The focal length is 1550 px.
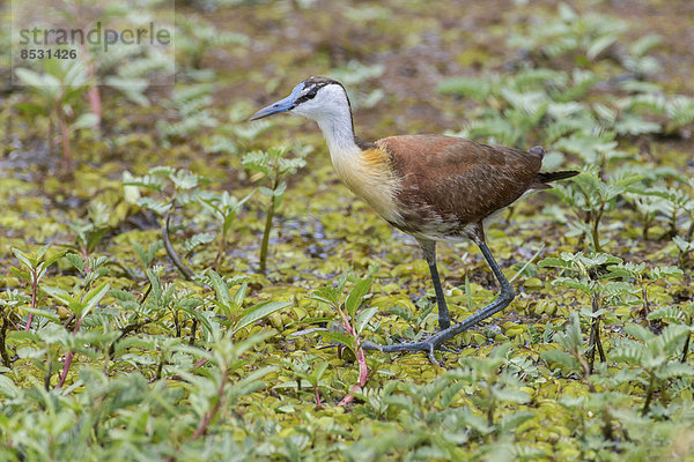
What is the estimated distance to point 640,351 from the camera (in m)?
6.82

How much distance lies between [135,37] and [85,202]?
17.7 ft

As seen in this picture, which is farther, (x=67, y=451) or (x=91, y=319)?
(x=91, y=319)

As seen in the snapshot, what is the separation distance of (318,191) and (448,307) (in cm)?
359

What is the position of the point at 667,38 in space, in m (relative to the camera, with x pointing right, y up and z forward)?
(3.76, 2.26, 18.20)

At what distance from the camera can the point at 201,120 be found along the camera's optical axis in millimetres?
14672

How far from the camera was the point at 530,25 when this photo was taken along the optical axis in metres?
18.8

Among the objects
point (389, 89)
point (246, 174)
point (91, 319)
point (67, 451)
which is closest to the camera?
point (67, 451)

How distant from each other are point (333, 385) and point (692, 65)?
1030cm

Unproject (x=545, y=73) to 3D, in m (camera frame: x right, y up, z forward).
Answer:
(1.82, 1.45, 14.27)

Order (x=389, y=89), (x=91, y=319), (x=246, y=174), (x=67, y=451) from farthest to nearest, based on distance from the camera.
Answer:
1. (x=389, y=89)
2. (x=246, y=174)
3. (x=91, y=319)
4. (x=67, y=451)

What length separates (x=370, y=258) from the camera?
11305 mm

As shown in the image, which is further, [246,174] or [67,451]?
[246,174]

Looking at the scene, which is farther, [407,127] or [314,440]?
[407,127]

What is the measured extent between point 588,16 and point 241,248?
6240 mm

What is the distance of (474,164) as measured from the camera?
9125mm

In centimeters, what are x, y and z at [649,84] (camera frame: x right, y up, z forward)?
(298, 144, 1529)

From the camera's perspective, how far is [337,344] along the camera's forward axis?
29.1 feet

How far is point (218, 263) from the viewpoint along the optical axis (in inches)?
412

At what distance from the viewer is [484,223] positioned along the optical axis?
9.37 meters

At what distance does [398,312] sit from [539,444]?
205cm

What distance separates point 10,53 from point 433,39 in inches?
200

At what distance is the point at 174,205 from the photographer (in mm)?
10156
